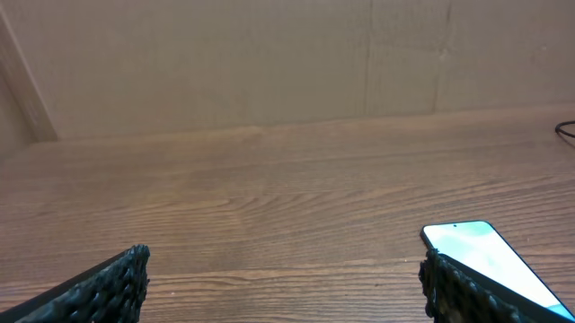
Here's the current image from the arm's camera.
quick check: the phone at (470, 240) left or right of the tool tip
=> right
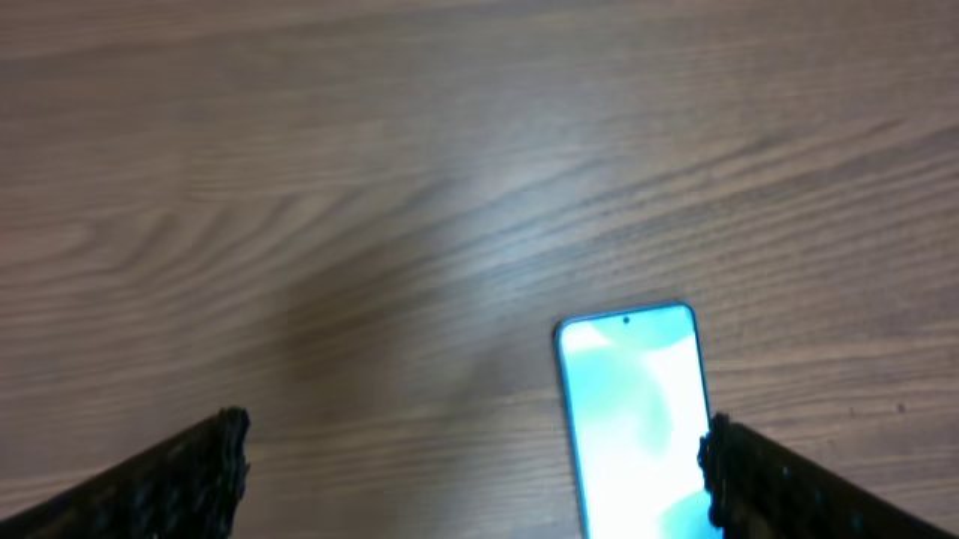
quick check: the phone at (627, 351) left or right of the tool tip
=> right
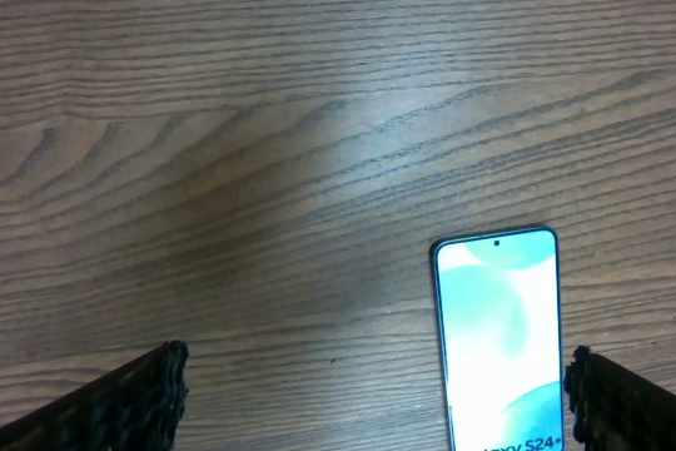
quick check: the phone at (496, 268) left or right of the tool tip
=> right
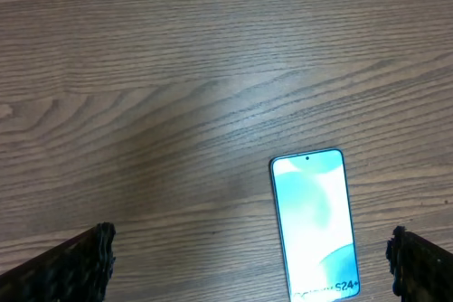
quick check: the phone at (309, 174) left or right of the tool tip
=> right
